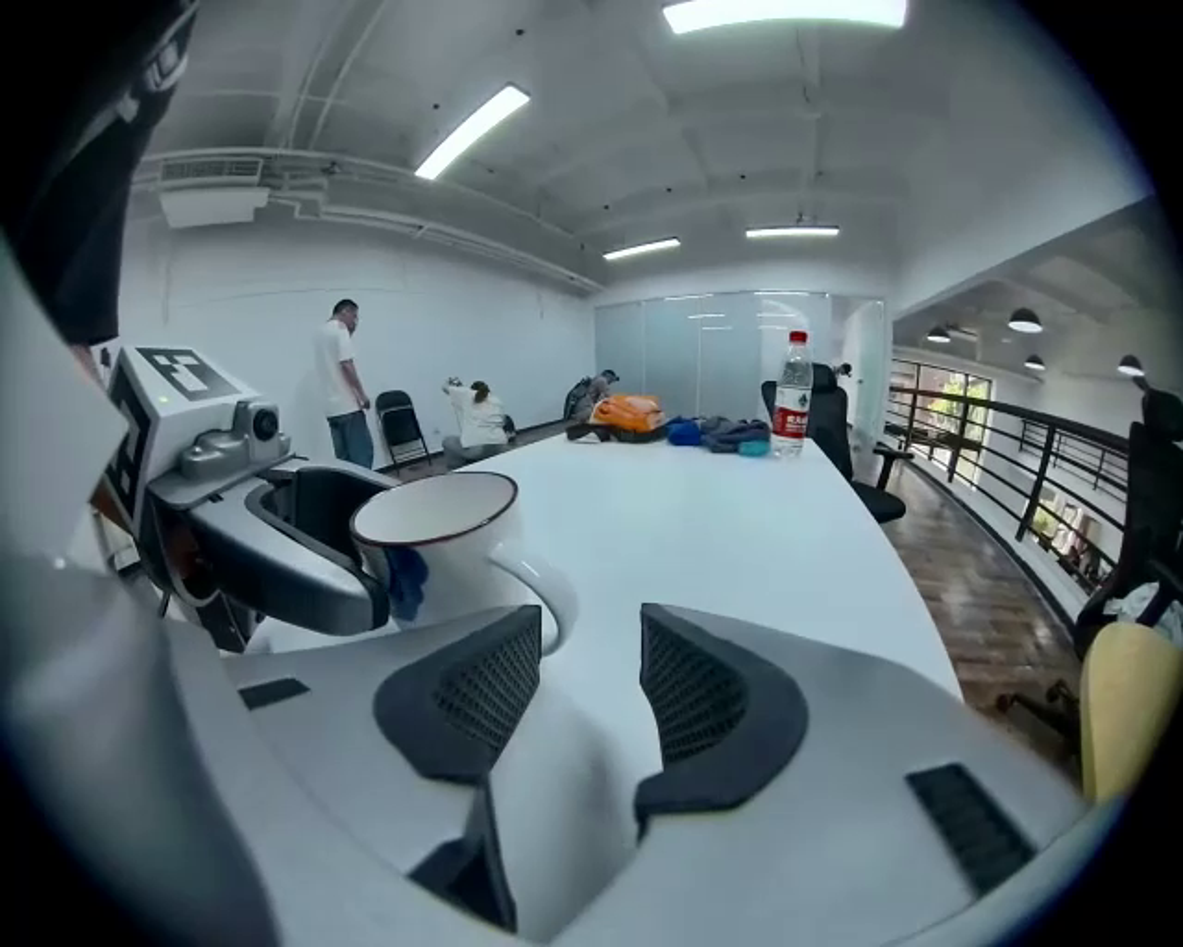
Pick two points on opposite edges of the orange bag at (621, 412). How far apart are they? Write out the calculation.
Real span ≈ 15.7 cm
Opposite edges: (595, 410), (665, 416)
Apparent span = √((665 − 595)² + (416 − 410)²) = 70 px
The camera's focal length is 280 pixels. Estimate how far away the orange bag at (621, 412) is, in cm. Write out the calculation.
Distance from the camera = focal length × real span / apparent span = 280 × 15.7 / 70 = 62.8 cm
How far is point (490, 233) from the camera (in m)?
3.03
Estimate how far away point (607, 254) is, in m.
3.82
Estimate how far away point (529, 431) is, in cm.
461.4
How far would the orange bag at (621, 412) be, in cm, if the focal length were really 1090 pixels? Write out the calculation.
Distance from the camera = focal length × real span / apparent span = 1090 × 15.7 / 70 = 244.5 cm
